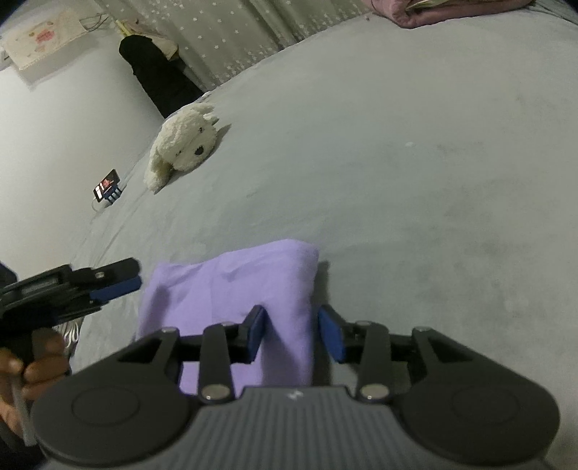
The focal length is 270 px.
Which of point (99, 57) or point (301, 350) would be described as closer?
point (301, 350)

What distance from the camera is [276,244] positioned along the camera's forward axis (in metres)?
0.178

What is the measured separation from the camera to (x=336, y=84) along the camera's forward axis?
413 millimetres

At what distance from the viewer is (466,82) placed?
0.781ft

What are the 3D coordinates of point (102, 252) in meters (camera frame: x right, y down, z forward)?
(-0.515, 0.011, 0.592)

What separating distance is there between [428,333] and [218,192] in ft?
1.154

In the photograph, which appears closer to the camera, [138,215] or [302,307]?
[302,307]

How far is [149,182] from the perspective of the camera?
1.868 feet

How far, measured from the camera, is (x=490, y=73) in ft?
0.735

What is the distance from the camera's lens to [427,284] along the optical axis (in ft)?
0.486

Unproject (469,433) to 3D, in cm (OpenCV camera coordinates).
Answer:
(3.5, 3.7, 3.6)

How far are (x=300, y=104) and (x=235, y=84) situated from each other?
0.818m

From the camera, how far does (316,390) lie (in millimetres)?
57

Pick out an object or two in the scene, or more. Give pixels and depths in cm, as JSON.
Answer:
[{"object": "grey bed", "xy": [415, 188], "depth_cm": 19.5}, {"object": "folded lilac garment", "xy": [231, 286], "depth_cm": 18.0}, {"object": "stand", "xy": [107, 186], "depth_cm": 104.0}]

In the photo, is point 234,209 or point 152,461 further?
point 234,209

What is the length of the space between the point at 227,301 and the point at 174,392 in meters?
0.124

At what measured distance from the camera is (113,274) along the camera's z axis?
0.198 meters

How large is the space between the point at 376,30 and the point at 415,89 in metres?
0.542
